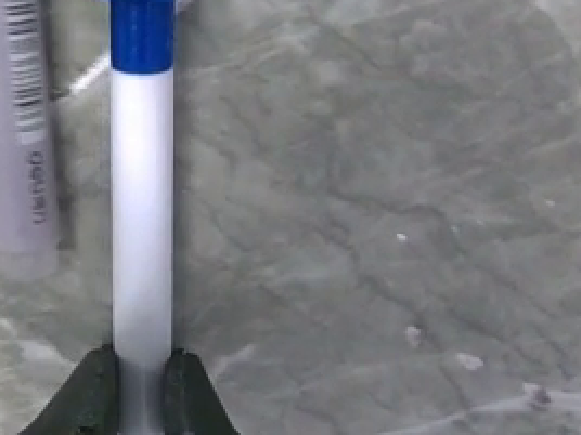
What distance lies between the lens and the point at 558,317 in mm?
149

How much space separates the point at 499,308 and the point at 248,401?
4.6 cm

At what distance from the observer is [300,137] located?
13.2 centimetres

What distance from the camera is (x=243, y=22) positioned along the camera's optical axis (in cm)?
12.4

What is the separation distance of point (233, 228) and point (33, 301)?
0.04m

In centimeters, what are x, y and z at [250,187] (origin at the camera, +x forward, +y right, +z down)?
(13.5, -0.7, -0.5)

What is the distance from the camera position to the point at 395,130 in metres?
0.13

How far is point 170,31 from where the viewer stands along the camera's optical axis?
0.12m

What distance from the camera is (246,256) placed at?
14.0 centimetres

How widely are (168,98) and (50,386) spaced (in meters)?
0.06

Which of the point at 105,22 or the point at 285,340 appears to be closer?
the point at 105,22

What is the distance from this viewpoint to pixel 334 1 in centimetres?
12.4

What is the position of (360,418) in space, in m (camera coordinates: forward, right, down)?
(0.156, 0.012, 0.037)

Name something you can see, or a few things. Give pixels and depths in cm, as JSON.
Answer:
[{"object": "white-barrelled pen", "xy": [141, 185], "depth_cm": 12.4}, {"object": "grey pen", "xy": [3, 11], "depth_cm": 11.2}]

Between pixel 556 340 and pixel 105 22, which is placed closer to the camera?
pixel 105 22

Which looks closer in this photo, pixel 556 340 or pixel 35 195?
pixel 35 195

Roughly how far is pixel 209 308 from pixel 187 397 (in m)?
0.03

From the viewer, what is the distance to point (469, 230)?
14.1 centimetres
